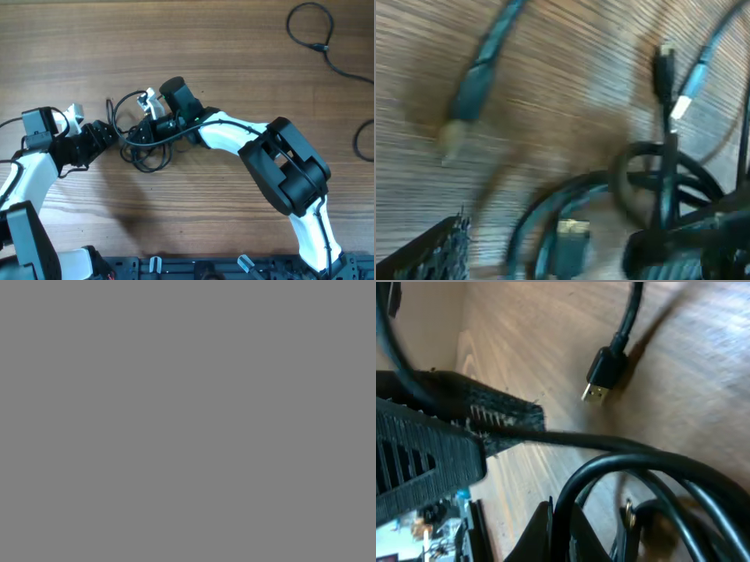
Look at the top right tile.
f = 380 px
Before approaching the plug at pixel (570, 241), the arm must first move 0.8 centimetres left and 5.1 centimetres down.
